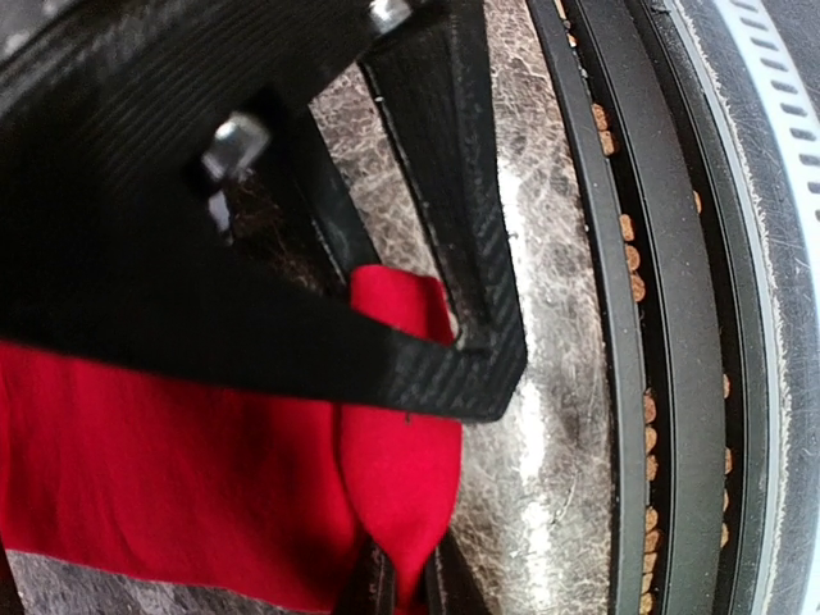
The distance between the lens and the red fabric at pixel (x=137, y=474) is ninety-four millimetres.
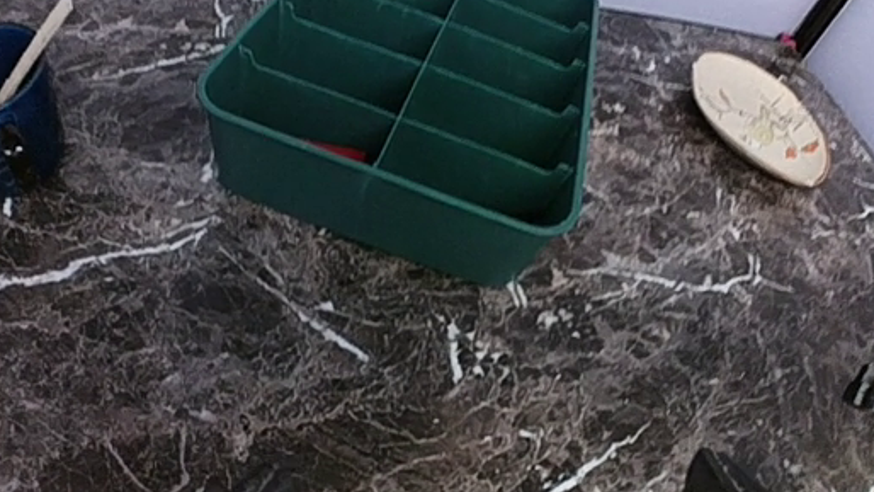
The distance between the lens and the green tray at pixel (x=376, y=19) is four hundred forty-three millimetres.
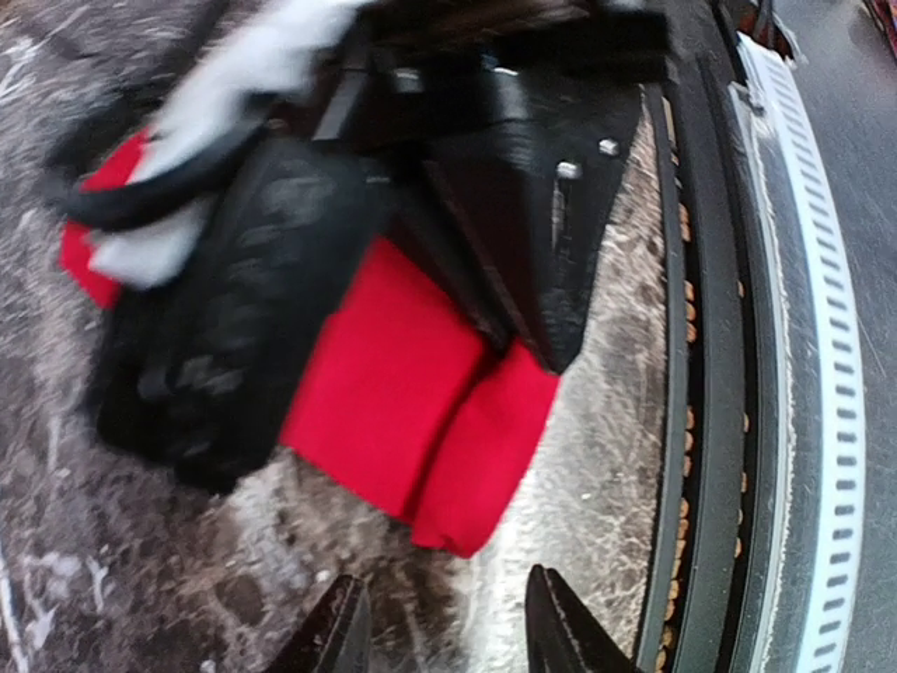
The distance between the lens and the red fabric at pixel (x=409, y=412) is one hundred thirty-eight millimetres.
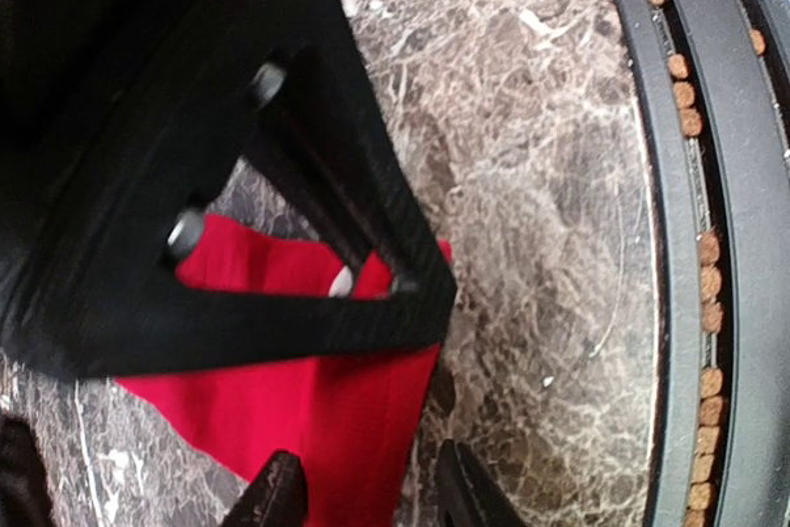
The distance between the lens and the red fabric at pixel (x=342, y=412) is one hundred five millimetres.
